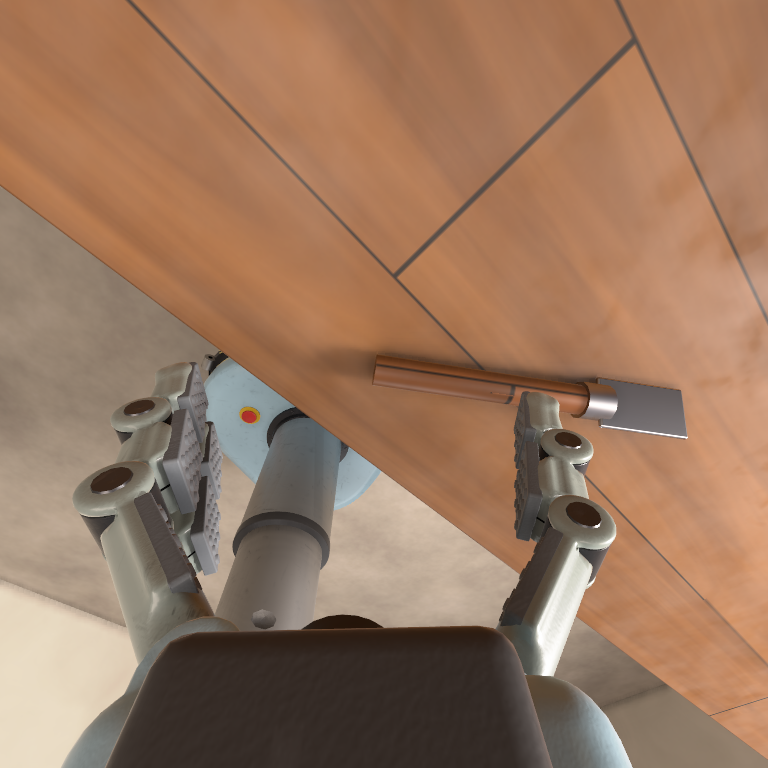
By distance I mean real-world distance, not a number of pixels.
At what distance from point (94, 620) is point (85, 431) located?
1110 mm

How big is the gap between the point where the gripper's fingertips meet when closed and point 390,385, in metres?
0.04

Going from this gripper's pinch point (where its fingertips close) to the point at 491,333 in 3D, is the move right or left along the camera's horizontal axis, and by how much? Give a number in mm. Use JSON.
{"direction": "right", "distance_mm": 62}

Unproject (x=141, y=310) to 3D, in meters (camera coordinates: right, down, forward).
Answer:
(-0.651, -0.197, 0.993)

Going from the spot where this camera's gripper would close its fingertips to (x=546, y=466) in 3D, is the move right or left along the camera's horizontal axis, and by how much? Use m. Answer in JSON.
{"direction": "right", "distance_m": 0.053}

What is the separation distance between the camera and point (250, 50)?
5.21 inches

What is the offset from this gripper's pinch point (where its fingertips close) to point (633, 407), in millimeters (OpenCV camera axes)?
(140, 2, 52)

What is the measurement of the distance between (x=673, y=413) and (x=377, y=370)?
0.16 meters

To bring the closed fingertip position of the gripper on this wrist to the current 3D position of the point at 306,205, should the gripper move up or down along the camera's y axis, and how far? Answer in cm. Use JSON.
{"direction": "up", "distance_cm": 8.7}

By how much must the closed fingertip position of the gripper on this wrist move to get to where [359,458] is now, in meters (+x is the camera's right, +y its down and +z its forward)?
(-0.054, 0.176, 0.784)

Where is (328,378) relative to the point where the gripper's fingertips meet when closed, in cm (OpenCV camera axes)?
(-2.3, -1.4, 5.4)

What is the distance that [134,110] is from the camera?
0.14 m

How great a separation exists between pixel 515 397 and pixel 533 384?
0.01 meters

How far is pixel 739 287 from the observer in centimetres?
17.9

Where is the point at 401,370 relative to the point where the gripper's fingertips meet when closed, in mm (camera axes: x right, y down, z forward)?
(16, -17, 36)

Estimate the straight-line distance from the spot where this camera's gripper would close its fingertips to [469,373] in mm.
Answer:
67

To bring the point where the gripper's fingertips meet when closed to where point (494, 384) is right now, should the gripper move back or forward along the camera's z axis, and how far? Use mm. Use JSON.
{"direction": "forward", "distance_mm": 40}

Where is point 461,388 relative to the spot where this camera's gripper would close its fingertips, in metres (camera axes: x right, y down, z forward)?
(0.046, -0.009, 0.039)

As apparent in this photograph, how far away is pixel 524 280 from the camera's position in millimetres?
175

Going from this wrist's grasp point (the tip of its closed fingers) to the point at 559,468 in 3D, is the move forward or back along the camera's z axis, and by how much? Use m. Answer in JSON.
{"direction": "back", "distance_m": 0.039}
